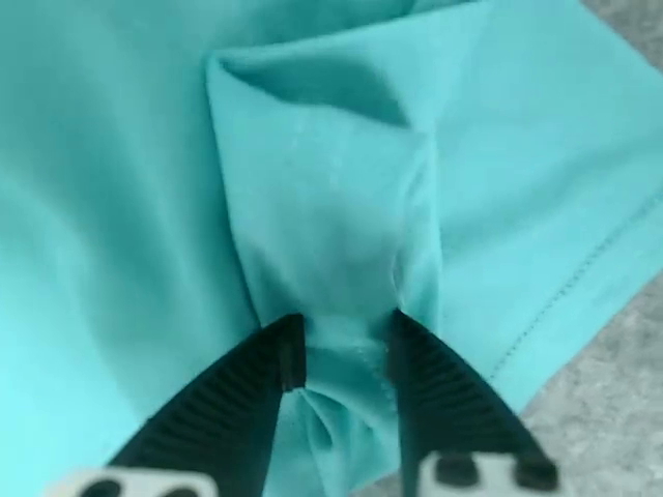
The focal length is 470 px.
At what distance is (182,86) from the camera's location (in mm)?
106

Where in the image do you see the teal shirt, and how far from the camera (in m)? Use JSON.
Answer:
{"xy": [333, 237], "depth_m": 0.118}

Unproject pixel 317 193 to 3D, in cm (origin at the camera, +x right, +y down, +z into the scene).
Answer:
(-0.3, -1.4, 11.3)

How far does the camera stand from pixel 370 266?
12.1cm

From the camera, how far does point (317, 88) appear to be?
0.106 m

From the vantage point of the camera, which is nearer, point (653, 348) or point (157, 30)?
point (157, 30)

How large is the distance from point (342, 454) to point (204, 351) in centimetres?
5.1

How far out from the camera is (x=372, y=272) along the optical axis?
121mm

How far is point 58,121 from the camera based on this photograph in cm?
10.8

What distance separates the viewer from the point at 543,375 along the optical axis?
14.0 cm

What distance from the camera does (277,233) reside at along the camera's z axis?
4.65 inches

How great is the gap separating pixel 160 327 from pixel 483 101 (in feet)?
0.332

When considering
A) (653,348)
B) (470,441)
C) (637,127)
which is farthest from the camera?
(653,348)

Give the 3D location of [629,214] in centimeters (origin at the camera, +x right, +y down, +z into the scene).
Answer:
(7.5, -0.9, 11.8)

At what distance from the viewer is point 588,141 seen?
4.26 inches

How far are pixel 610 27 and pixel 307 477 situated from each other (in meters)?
0.145

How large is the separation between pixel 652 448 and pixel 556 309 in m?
0.070

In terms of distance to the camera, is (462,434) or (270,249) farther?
(270,249)
